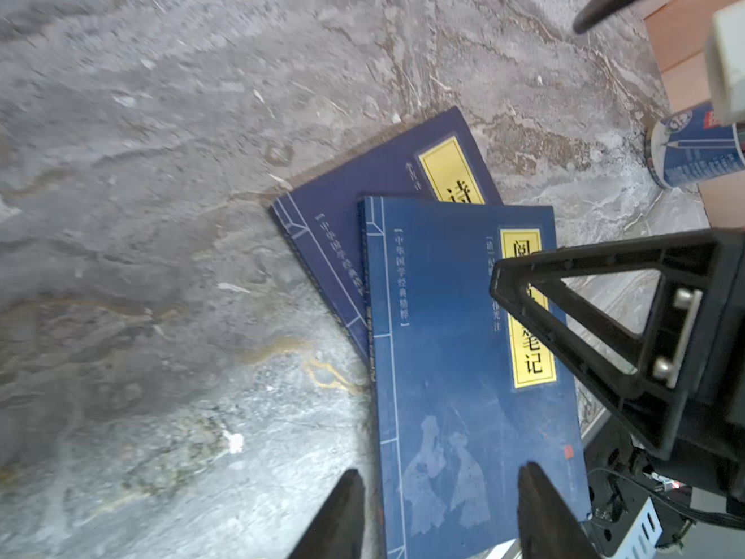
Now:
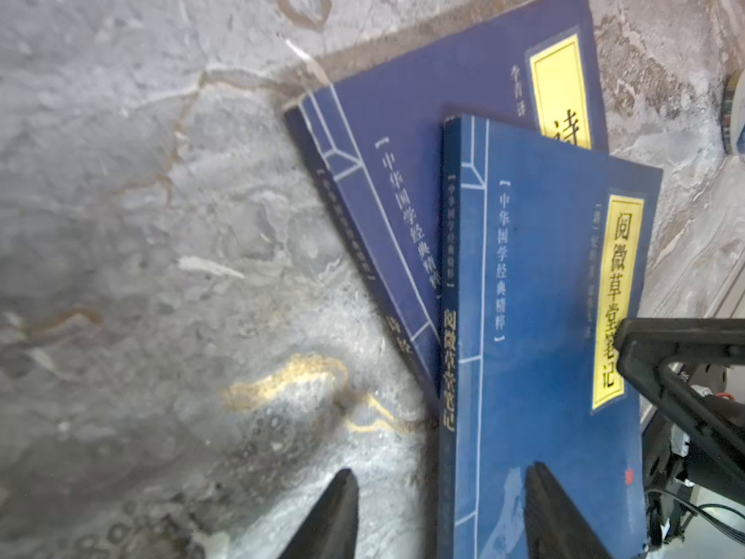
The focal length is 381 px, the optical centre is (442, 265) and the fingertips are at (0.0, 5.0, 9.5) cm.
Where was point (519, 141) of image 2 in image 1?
[409, 205]
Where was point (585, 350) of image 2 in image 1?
[498, 340]
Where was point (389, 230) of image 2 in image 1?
[328, 263]
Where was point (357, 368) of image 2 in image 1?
[319, 347]
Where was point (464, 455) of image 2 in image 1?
[385, 398]
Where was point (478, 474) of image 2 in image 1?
[396, 410]
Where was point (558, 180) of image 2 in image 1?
[446, 224]
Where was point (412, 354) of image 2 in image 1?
[351, 336]
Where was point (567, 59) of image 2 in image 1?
[449, 151]
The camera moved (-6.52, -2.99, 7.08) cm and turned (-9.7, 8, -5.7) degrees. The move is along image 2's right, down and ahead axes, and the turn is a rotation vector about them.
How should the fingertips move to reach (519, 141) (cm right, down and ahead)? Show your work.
Same point in image 1: (409, 205)
Lens distortion: small
With the camera's turn undone = (409, 205) rotated by (9.7, -8, 5.7) degrees = (362, 128)
Parallax in x = 362 - 519 = -157 px
Pixels from centre = 362 - 442 = -80 px
Depth = (focal length · move right - pixels from centre · move ahead) / parallax = (381 · (-6.52) - (-80) · 7.08) / (-157) = (-2484.12 - (-566.4)) / (-157) = -1917.72 / (-157) = 12.2 cm
Right of the camera ≈ 2.5 cm
Down from the camera ≈ -3.7 cm
Offset = (right, down, depth) - fingertips = (2.5, -3.7, 12.2) - (0.0, 5.0, 9.5) = (2.5, -8.7, 2.7) cm
Between the fingers? no
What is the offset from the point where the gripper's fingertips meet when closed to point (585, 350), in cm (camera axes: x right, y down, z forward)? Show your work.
Same point in image 1: (498, 340)
Lens distortion: small
With the camera's turn undone = (498, 340) rotated by (9.7, -8, 5.7) degrees = (439, 277)
Parallax in x = 439 - 585 = -146 px
Pixels from centre = 439 - 442 = -3 px
Depth = (focal length · move right - pixels from centre · move ahead) / parallax = (381 · (-6.52) - (-3) · 7.08) / (-146) = (-2484.12 - (-21.24)) / (-146) = -2462.88 / (-146) = 16.9 cm
Right of the camera ≈ 6.4 cm
Down from the camera ≈ 3.5 cm
Offset = (right, down, depth) - fingertips = (6.4, 3.5, 16.9) - (0.0, 5.0, 9.5) = (6.4, -1.5, 7.4) cm
Between the fingers? no
